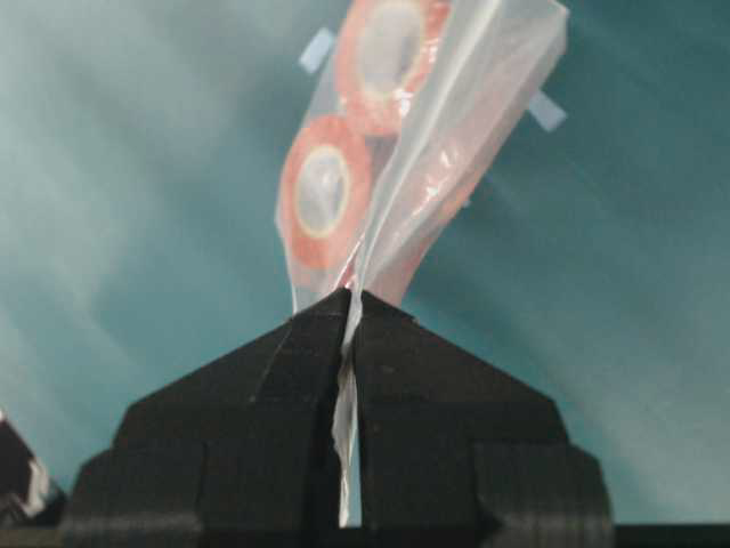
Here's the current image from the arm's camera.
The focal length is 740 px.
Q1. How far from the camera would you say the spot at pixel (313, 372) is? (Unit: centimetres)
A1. About 10.4 centimetres.

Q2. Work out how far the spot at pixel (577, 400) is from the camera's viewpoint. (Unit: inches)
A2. About 11.7 inches.

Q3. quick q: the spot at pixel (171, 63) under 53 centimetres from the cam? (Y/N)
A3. Y.

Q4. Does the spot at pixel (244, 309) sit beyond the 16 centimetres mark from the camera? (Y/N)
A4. Y.

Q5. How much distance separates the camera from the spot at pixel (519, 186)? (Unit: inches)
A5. About 11.1 inches.

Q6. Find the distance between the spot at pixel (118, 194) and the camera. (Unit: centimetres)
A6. About 36.7 centimetres.

